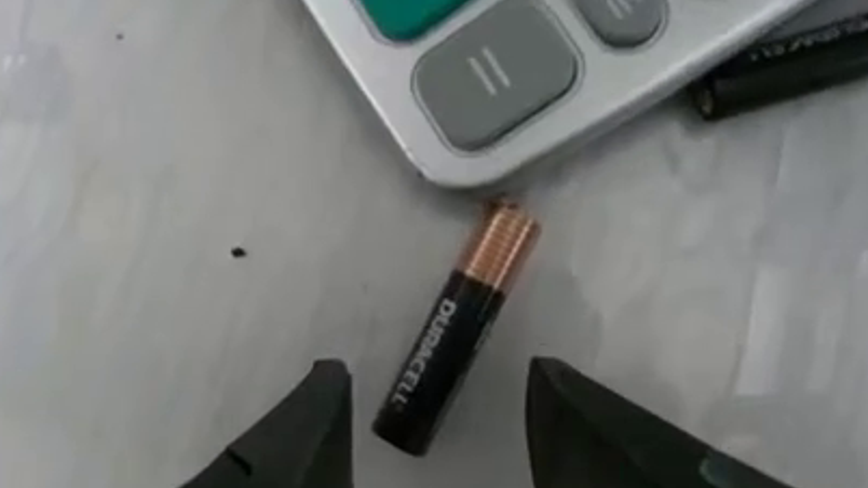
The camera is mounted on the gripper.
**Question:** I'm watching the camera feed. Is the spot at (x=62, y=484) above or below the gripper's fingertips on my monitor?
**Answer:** The spot at (x=62, y=484) appears below the gripper's fingertips in the photo.

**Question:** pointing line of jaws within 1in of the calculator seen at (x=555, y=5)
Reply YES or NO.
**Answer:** NO

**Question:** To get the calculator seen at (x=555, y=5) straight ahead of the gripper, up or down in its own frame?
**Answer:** You'd move up.

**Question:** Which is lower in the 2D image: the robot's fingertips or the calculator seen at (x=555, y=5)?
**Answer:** The robot's fingertips are lower in the 2D image.

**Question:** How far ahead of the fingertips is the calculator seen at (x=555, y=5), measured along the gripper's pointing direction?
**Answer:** The calculator seen at (x=555, y=5): 0.8in.

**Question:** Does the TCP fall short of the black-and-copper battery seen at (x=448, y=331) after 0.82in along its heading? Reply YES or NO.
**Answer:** NO

